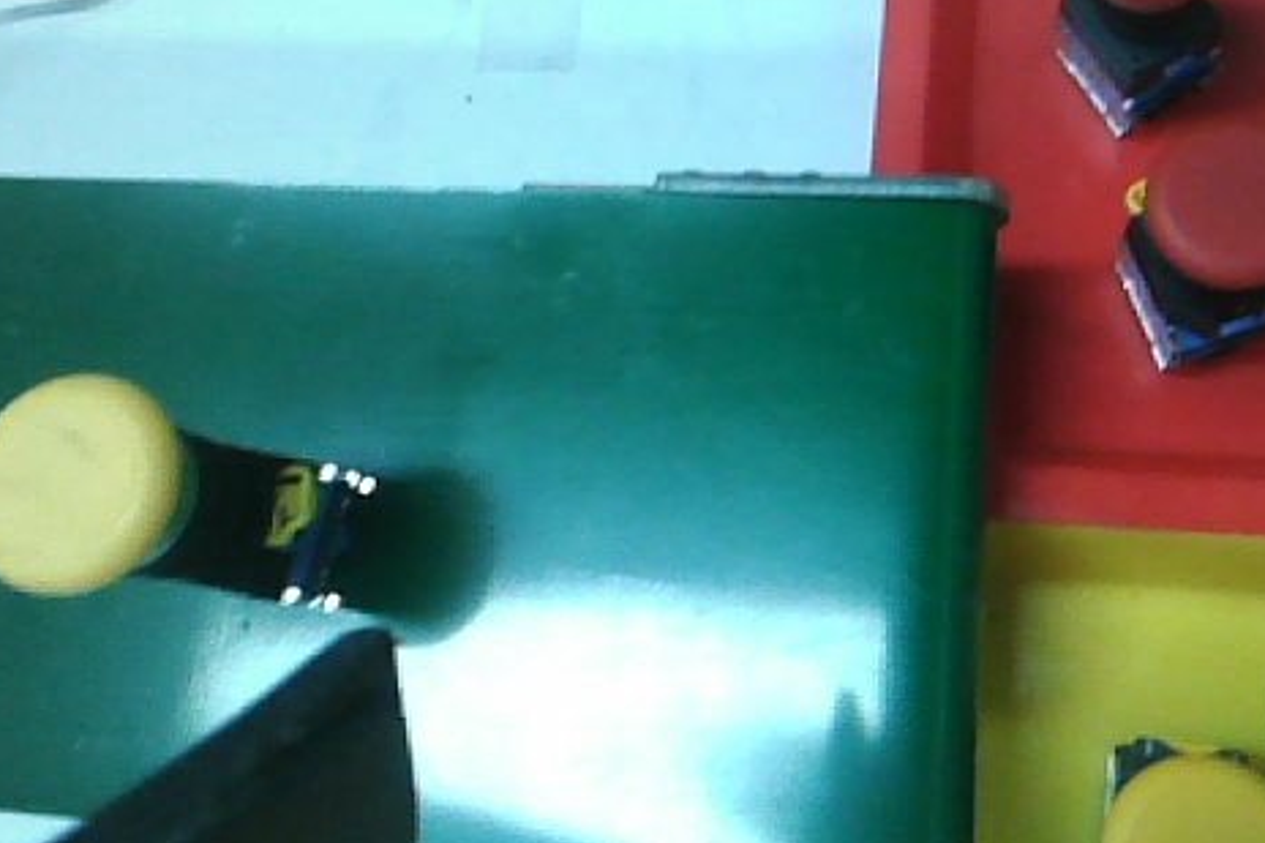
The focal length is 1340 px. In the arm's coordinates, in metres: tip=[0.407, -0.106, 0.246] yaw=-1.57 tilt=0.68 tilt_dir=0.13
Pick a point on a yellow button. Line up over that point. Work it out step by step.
Yellow button: at (74, 465)
Spot straight below the gripper: (951, 761)
Offset right in the picture ≈ -0.139 m
Offset up in the picture ≈ 0.048 m
Picture right, in the arm's axes = (cos(yaw), sin(yaw)) = (cos(-1.57), sin(-1.57)) = (0.001, -1.000)
Picture up, in the arm's axes = (-sin(yaw), cos(yaw)) = (1.000, 0.001)
Move = offset right × picture right + offset up × picture up = -0.139 × (0.001, -1.000) + 0.048 × (1.000, 0.001) = (0.048, 0.139) m
Goal = tip + move = (0.407, -0.106) + (0.048, 0.139) = (0.455, 0.033) m
Length of the move = √(0.048² + 0.139²) = 0.147 m
Lined up before moving (within 0.02 m)? 0.147 ≥ 0.02, so no
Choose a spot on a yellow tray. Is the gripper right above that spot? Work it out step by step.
Yellow tray: at (1124, 634)
Spot straight below the gripper: (951, 761)
Offset right in the picture ≈ 0.042 m
Offset up in the picture ≈ 0.031 m
Picture right, in the arm's axes = (cos(yaw), sin(yaw)) = (cos(-1.57), sin(-1.57)) = (0.001, -1.000)
Picture up, in the arm's axes = (-sin(yaw), cos(yaw)) = (1.000, 0.001)
Move = offset right × picture right + offset up × picture up = 0.042 × (0.001, -1.000) + 0.031 × (1.000, 0.001) = (0.031, -0.042) m
Goal = tip + move = (0.407, -0.106) + (0.031, -0.042) = (0.438, -0.148) m
Length of the move = √(0.031² + (-0.042)²) = 0.052 m
Lined up (within 0.02 m)? 0.052 ≥ 0.02, so no
